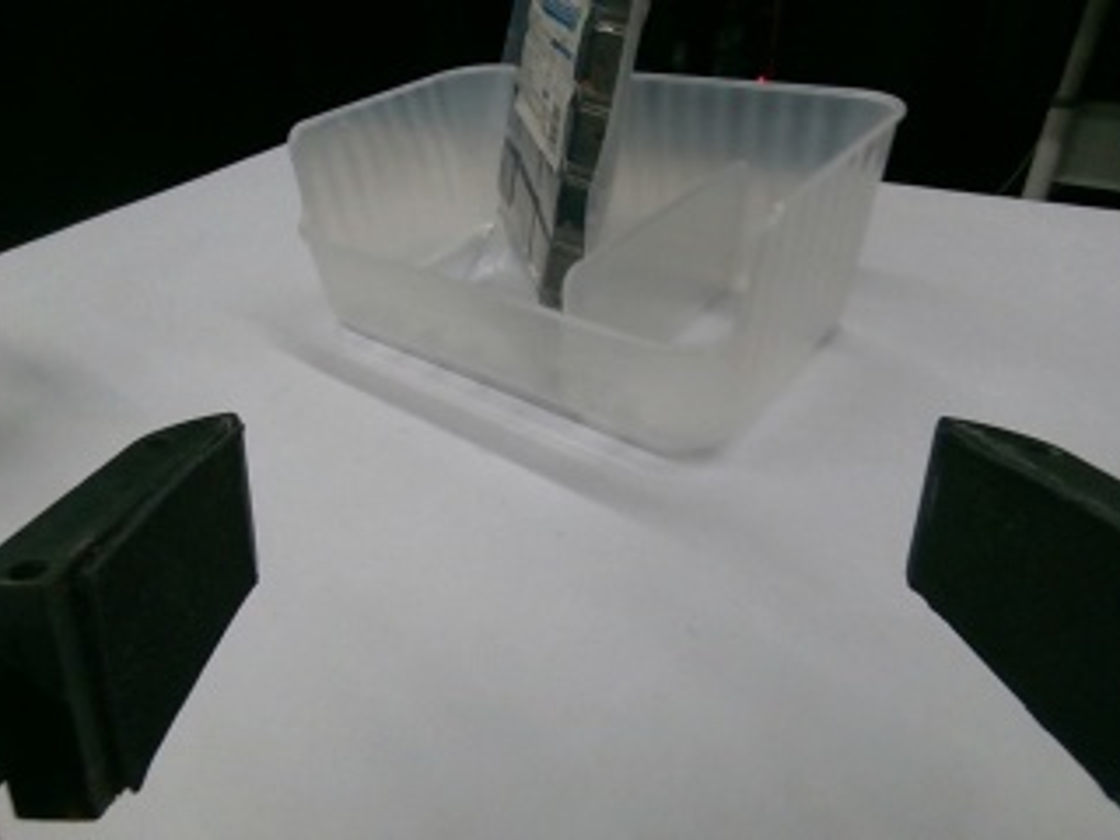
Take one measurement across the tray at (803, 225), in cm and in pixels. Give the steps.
Real size ≈ 24.1 cm
Edge pixels: (301, 236), (852, 280)
Apparent size = √((852 - 301)² + (280 - 236)²) = 553 px
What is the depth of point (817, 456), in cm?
26.7
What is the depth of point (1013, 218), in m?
0.398
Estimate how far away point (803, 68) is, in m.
1.765
